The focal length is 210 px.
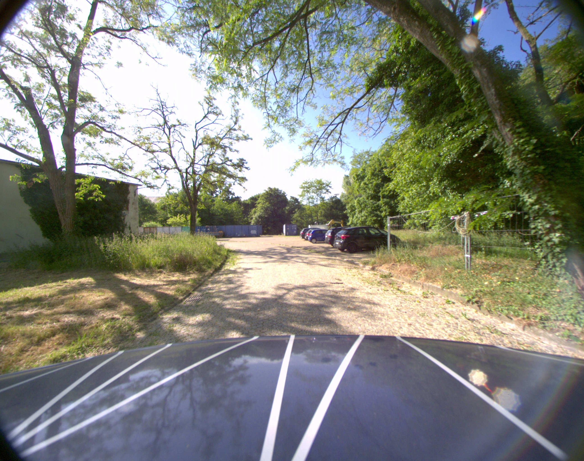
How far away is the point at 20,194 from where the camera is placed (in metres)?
9.82

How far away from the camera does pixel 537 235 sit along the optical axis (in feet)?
8.96

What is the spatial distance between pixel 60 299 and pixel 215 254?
23.5 feet

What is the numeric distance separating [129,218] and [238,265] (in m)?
13.0

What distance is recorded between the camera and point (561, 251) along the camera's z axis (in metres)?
2.52

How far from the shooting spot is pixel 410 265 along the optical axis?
669 cm

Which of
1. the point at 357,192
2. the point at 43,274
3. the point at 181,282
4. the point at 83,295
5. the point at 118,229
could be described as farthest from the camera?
the point at 357,192

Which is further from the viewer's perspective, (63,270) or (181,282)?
(63,270)

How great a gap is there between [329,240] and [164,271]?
11.3 m

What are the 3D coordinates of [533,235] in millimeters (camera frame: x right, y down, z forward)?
(3248, 40, 2772)

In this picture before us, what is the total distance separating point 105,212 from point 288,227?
104ft

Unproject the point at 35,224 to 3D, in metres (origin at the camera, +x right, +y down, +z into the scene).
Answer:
(-13.05, -0.41, 10.40)

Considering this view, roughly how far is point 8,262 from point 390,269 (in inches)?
558

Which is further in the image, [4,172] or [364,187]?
[364,187]

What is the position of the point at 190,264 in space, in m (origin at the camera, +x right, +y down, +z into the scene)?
(-4.11, 1.26, 8.18)

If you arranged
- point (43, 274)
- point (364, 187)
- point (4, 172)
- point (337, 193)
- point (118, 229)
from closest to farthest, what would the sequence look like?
1. point (43, 274)
2. point (4, 172)
3. point (118, 229)
4. point (364, 187)
5. point (337, 193)

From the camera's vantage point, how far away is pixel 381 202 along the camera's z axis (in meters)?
31.9

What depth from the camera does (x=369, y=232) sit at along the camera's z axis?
12810 mm

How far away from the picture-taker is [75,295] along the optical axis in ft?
16.6

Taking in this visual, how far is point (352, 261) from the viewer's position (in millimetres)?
10048

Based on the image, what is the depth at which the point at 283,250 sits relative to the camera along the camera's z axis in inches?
657

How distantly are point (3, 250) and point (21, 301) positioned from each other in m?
8.24

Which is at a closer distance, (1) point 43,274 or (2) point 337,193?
(1) point 43,274
